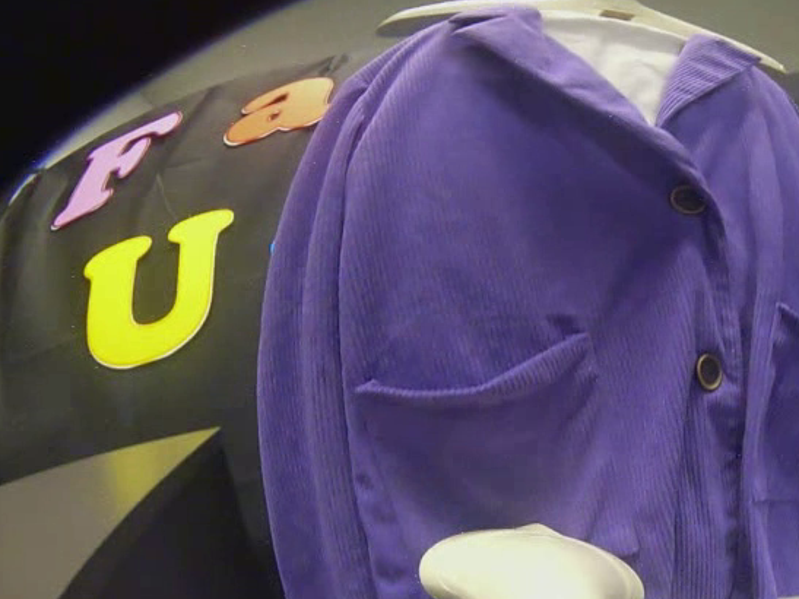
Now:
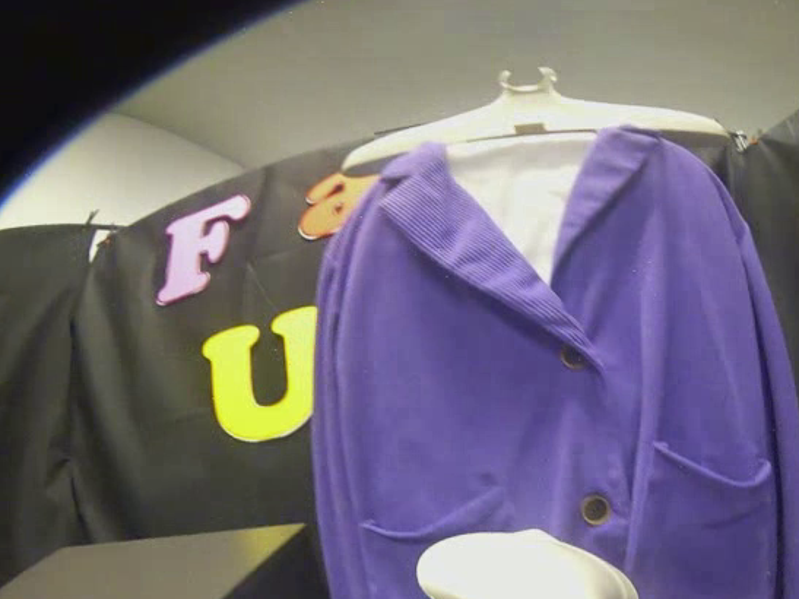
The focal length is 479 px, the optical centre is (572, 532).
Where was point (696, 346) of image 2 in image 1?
[796, 225]
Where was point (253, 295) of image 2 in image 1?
[154, 206]
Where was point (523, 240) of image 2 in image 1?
[623, 91]
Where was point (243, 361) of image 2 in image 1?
[127, 276]
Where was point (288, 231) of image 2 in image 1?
[212, 140]
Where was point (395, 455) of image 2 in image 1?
[429, 284]
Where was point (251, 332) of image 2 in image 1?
[143, 243]
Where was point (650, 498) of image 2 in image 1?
[773, 363]
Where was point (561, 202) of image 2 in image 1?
[659, 74]
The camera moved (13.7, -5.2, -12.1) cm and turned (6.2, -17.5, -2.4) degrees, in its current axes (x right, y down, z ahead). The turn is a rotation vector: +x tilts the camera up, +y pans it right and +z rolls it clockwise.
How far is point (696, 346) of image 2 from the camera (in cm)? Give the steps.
Same point in image 1: (796, 225)
Lens distortion: too large to triangulate
Depth by eye: about 32.0 cm
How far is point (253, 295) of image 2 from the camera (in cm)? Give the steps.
Same point in image 1: (154, 206)
Lens distortion: too large to triangulate
Depth by eye: about 75.1 cm
